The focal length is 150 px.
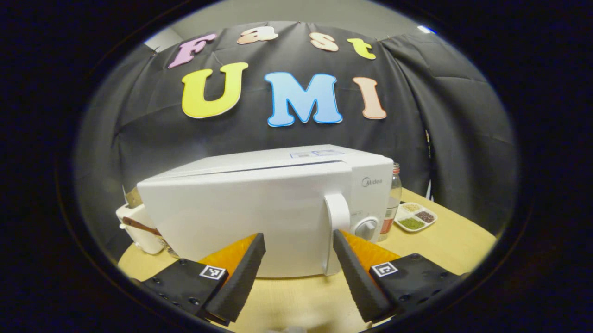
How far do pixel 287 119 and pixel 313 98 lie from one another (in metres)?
0.181

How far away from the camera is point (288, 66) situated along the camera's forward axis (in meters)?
0.591

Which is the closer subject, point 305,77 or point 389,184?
point 389,184

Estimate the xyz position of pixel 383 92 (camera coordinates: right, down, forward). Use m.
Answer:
(0.557, -0.549, 0.694)

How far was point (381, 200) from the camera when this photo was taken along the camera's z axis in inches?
7.79

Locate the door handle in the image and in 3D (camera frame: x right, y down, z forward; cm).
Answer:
(336, 221), at (4.4, 6.5, 14.6)

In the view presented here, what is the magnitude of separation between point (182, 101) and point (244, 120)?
14.44 inches

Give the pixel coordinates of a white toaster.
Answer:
(142, 238)

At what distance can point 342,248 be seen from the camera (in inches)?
4.32

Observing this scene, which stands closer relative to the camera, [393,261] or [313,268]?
[393,261]

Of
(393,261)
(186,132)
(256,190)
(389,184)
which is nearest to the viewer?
(393,261)

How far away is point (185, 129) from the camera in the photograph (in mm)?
508

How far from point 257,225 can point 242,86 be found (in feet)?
2.228

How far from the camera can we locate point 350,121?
68.2cm

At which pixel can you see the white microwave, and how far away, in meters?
[278,185], 0.162 meters

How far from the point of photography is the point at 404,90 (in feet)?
2.222

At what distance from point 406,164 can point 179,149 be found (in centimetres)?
125.3

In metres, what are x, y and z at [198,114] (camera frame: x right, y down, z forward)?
(-0.437, -0.274, 0.517)

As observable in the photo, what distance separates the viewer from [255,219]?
0.559 ft

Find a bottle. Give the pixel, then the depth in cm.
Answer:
[393,194], 28.2 cm

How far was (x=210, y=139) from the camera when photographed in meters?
0.551
